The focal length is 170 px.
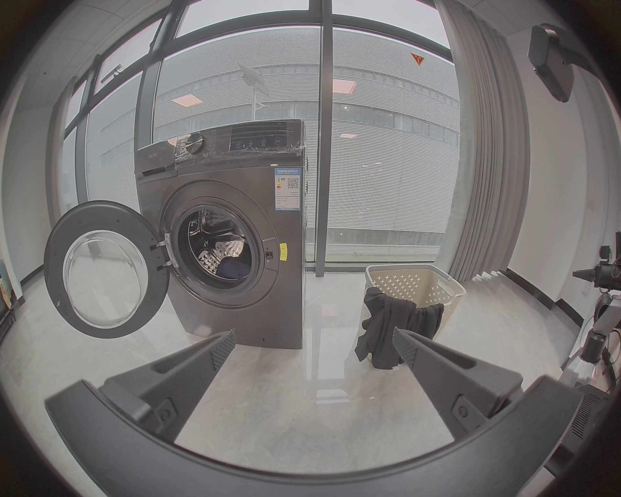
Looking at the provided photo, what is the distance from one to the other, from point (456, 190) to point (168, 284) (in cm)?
178.3

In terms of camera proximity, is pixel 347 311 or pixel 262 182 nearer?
pixel 262 182

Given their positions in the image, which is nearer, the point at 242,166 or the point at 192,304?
the point at 242,166

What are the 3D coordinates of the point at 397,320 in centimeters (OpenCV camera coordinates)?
(25.9, 21.3, 43.8)

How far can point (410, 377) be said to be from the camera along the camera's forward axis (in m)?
0.513

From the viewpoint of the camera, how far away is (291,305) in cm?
56.1

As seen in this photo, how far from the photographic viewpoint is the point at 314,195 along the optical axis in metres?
1.127

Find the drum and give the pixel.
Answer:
(223, 256)

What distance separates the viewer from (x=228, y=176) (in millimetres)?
403

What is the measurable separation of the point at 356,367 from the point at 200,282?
703mm

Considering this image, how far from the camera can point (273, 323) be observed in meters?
0.599

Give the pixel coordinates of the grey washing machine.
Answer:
[238, 232]

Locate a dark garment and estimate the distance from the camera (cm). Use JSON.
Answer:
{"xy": [392, 321], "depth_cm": 44.5}

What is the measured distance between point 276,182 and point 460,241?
137.3cm

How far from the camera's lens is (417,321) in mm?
456

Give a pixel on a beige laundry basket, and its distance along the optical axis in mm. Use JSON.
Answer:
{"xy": [427, 285], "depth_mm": 705}

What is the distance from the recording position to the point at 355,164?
109.2 centimetres

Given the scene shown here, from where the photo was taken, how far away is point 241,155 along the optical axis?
0.378m

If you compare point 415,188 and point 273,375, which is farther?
point 415,188

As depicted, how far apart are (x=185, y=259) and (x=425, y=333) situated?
894 mm

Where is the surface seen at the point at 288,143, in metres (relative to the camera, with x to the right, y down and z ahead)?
(-0.051, -0.255, 0.366)
